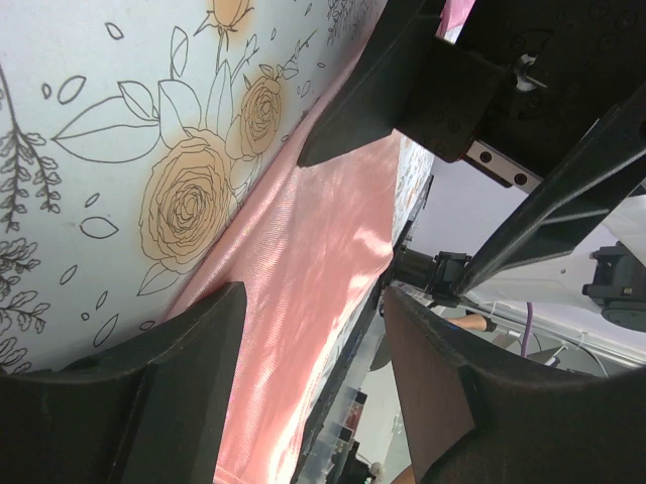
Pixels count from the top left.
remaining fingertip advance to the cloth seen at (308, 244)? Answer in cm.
5.7 cm
